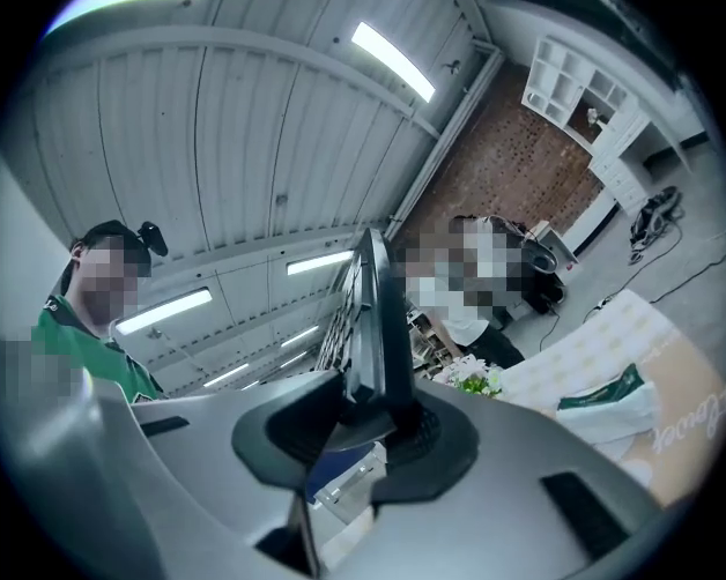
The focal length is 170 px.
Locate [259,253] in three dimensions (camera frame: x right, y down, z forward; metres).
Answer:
(-1.255, -0.439, 1.910)

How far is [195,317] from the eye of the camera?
205.4 cm

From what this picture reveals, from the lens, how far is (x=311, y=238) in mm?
2344

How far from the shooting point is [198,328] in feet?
7.340

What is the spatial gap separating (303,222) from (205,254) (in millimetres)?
1297

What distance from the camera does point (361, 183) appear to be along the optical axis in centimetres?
228.6

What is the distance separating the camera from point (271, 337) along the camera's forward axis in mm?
4294

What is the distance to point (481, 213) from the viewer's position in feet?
7.474

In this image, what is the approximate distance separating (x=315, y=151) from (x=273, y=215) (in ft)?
2.835

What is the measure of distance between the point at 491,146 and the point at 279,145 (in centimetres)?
282.4

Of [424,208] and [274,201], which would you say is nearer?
[274,201]

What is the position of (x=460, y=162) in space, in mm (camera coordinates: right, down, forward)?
(1551, -1995, 2173)

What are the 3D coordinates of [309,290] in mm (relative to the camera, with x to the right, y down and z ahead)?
(-1209, 15, 3829)

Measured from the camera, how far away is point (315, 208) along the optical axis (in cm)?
216.6

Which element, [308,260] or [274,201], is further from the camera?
[308,260]

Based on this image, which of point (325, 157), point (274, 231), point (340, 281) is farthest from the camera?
point (340, 281)

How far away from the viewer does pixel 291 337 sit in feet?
15.840

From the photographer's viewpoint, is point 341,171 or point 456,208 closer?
point 341,171

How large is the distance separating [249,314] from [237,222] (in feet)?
6.727

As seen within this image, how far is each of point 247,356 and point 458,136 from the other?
22.058ft

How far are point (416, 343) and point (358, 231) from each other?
85.74 inches

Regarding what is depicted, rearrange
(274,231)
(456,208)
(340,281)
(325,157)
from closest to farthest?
(325,157), (274,231), (456,208), (340,281)

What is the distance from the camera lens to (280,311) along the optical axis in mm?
3544
